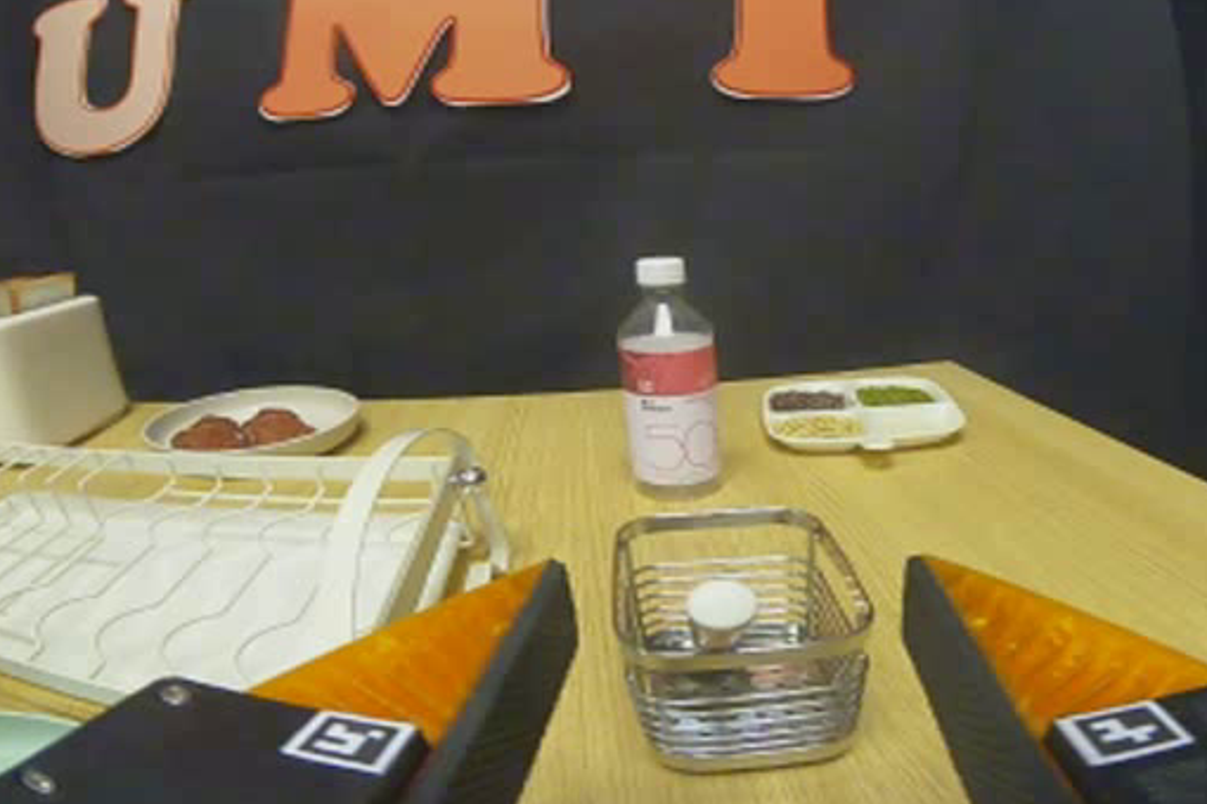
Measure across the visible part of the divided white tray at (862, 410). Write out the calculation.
Real span ≈ 16.5 cm
Edge pixels: (760, 413), (964, 413)
Span in the image = 964 − 760 = 204 px
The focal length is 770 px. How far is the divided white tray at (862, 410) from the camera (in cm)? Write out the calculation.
Depth = focal length × real span ÷ span in the image = 770 × 16.5 ÷ 204 = 62.3 cm
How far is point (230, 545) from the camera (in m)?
0.383
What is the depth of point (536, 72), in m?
0.738
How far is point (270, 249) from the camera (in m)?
0.733
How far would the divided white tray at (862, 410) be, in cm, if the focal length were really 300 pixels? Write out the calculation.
Depth = focal length × real span ÷ span in the image = 300 × 16.5 ÷ 204 = 24.3 cm
